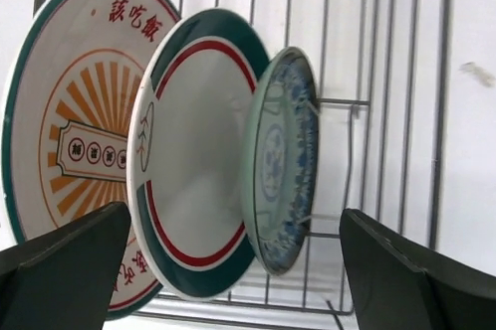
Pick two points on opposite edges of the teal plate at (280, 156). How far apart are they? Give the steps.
True size ≈ 14.2 cm
Opposite edges: (273, 274), (286, 48)
Size in pixels = sqrt((286 - 273)^2 + (274 - 48)^2) = 226 px
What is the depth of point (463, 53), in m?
0.338
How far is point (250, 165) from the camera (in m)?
0.203
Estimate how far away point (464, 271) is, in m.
0.085
